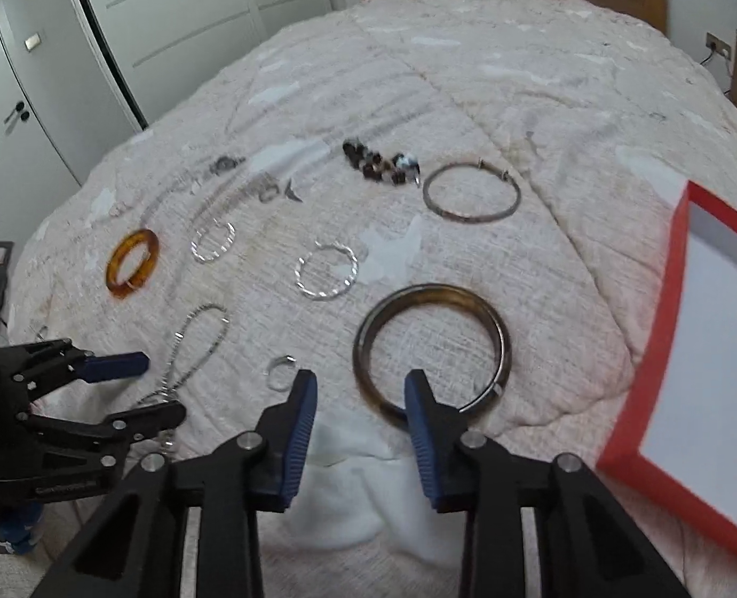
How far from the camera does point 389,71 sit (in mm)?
397

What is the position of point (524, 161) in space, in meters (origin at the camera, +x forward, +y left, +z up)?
(0.220, -0.123, 0.107)

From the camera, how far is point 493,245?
0.598 ft

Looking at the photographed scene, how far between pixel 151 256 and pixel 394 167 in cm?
23.2

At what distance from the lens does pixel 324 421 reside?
14.5 cm

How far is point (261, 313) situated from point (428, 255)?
0.343 feet

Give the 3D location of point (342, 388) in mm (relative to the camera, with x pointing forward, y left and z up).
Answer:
(153, 12, -43)

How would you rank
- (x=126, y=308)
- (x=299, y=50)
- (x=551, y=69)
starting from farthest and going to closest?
(x=299, y=50), (x=551, y=69), (x=126, y=308)

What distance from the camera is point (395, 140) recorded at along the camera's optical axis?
0.266 metres

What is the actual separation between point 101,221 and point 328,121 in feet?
1.142

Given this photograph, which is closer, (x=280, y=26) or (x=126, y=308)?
(x=126, y=308)

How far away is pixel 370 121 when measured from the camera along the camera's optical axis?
0.297 m

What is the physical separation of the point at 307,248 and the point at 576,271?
6.60 inches

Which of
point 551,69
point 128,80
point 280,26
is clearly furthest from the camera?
point 280,26

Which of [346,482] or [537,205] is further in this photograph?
[537,205]

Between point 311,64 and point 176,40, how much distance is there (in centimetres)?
87.4

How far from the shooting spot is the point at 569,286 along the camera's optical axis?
0.157m

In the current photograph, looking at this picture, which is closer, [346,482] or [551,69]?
[346,482]

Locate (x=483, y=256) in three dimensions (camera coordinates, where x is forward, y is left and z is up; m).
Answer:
(0.179, -0.066, 0.024)

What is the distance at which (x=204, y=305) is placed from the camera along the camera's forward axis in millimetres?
204

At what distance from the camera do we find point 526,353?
0.470ft

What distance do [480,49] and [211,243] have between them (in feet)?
1.854

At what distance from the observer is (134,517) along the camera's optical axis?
0.045 meters
